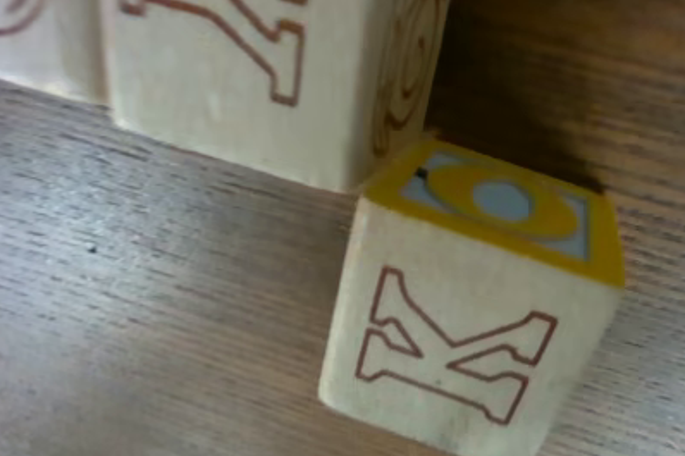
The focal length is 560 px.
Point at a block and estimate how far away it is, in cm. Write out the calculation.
Location: (481, 288)
Opposite edges: (347, 261), (594, 348)
Size in the image = sqrt((594 - 347)^2 + (348 - 261)^2) = 262 px
Real size ≈ 2.9 cm
Depth = focal length * real size / size in the image = 560 * 2.9 / 262 = 6.2 cm
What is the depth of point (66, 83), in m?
0.06
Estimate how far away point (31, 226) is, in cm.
11.3
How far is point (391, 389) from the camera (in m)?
0.07
